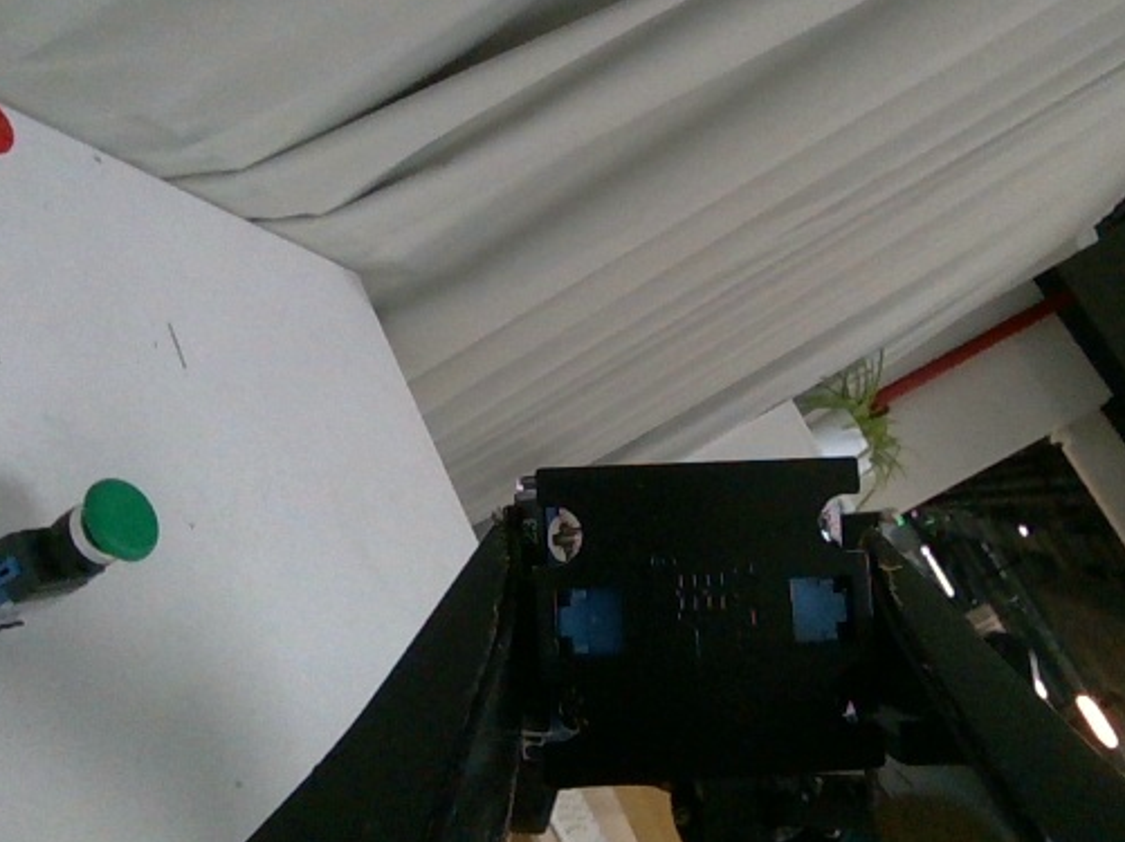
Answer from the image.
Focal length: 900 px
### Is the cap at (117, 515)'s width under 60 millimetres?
yes

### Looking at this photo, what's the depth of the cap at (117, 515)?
That's 380 millimetres.

